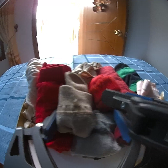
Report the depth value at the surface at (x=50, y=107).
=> 0.106 metres
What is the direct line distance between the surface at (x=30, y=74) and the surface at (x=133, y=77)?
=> 0.265 metres
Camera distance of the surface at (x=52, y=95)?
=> 0.115 metres
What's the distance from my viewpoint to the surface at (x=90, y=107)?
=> 0.095 metres
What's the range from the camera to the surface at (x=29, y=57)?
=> 1.046 metres
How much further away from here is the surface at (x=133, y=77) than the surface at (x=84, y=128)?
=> 0.105 metres
